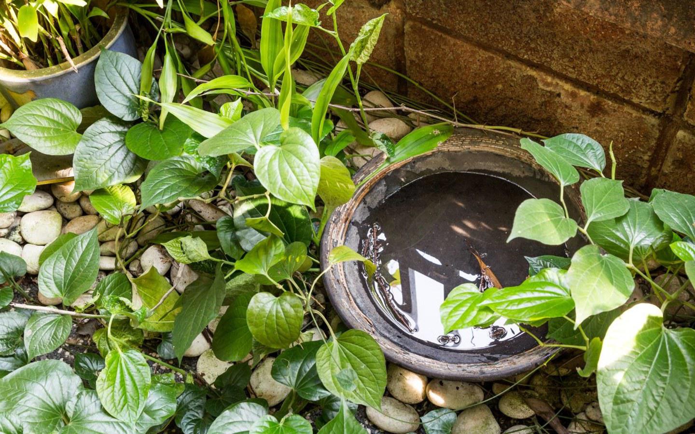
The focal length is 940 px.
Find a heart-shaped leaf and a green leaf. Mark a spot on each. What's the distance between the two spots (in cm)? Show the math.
Heart-shaped leaf: at (290, 167), depth: about 111.0 cm
Green leaf: at (198, 310), depth: about 126.7 cm
Gap across the image: about 22.8 cm
Depth gap = 126.7 - 111.0 = 15.7 cm
Straight-line distance = sqrt(gap across the image^2 + depth gap^2) = sqrt(22.8^2 + 15.7^2) = 27.7 cm
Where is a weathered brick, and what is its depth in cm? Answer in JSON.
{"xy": [526, 96], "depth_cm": 148.1}
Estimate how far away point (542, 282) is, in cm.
108.7
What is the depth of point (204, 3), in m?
1.54
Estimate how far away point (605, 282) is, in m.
1.05
